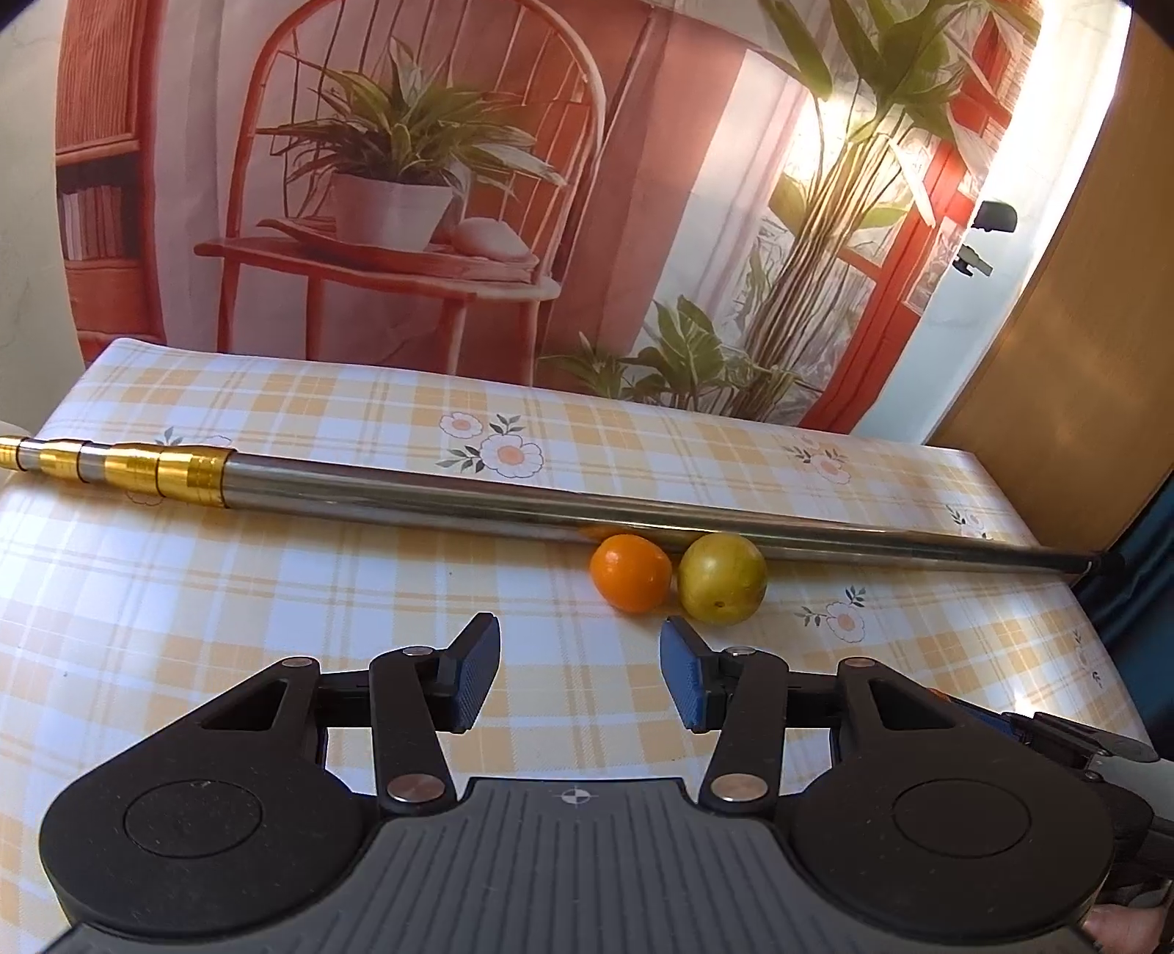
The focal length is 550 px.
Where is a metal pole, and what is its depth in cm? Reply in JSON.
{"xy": [197, 475], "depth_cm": 22.2}
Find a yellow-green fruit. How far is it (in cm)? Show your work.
Pixel: (723, 568)
Edge pixels: (722, 533), (722, 624)
Apparent size = 624 - 533 = 91 px
Physical size ~ 4.6 cm
Depth = focal length * physical size / apparent size = 550 * 4.6 / 91 = 27.8 cm
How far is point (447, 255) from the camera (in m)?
0.58
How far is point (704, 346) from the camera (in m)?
0.69
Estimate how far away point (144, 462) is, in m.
0.21
